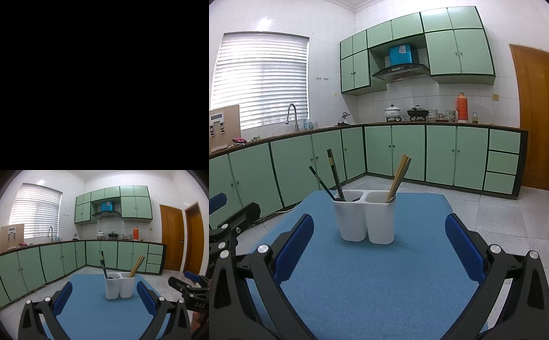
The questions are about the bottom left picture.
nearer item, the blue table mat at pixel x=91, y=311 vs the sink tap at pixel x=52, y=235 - the blue table mat
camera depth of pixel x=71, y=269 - 1.81 meters
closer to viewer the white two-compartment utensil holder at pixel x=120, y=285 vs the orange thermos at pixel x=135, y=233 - the white two-compartment utensil holder
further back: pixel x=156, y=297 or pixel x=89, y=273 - pixel x=89, y=273
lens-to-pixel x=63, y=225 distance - 1.95 meters
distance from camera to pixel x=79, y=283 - 0.50 meters
